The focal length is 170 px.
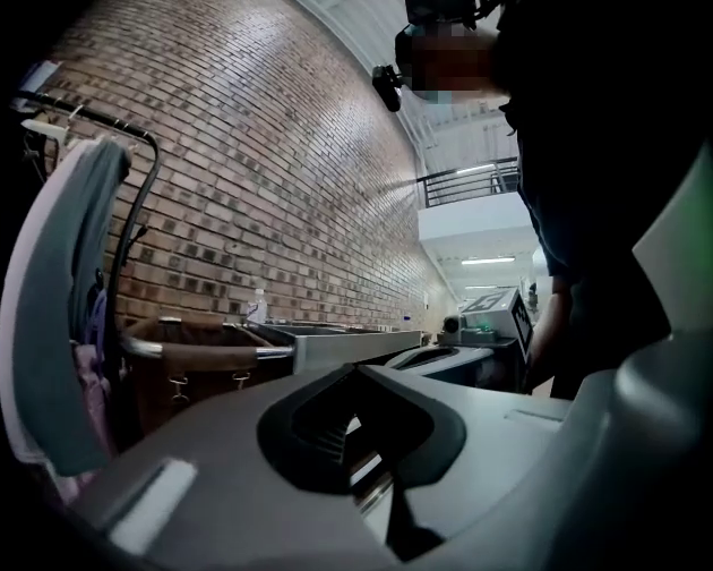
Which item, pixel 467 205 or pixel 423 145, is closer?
pixel 467 205

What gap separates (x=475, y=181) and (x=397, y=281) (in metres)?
2.589

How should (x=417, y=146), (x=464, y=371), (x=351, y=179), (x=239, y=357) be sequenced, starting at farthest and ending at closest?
(x=417, y=146) → (x=351, y=179) → (x=239, y=357) → (x=464, y=371)

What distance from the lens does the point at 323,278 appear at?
103.6cm

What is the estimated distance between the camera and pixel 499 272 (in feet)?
12.840

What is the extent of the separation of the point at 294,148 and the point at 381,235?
44.16 inches

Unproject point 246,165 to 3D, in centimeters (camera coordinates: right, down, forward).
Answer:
(-52.6, -57.2, 63.0)

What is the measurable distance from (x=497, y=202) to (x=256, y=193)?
315.2cm

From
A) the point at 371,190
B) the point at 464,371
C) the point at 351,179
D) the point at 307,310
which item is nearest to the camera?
the point at 464,371

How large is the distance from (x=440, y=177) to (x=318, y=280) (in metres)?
3.493

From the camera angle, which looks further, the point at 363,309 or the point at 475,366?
the point at 363,309

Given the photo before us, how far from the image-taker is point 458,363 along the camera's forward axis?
0.413 feet

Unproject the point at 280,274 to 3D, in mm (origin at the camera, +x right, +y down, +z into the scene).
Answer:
(-376, -53, 798)

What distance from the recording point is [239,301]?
633mm

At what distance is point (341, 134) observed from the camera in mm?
1224

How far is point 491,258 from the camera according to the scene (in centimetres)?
320.1

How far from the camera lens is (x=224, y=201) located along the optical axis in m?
0.571

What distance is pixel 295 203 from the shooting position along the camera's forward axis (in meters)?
0.877

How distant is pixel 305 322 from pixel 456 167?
5052 millimetres

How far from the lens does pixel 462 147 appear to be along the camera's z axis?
10.537 feet

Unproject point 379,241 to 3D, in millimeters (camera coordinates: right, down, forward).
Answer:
(231, -434, 1659)

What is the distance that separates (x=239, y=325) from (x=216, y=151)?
775 mm

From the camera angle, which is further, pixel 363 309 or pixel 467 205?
pixel 467 205
